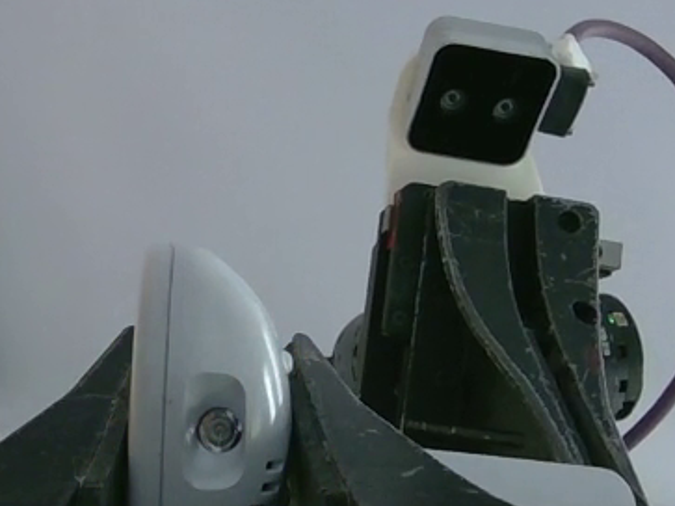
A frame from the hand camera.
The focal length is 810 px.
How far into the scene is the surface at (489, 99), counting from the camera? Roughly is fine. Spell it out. Twenty-eight centimetres
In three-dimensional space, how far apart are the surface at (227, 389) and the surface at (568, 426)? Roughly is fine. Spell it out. Fourteen centimetres
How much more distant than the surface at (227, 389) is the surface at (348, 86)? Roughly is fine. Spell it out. Sixty-eight centimetres
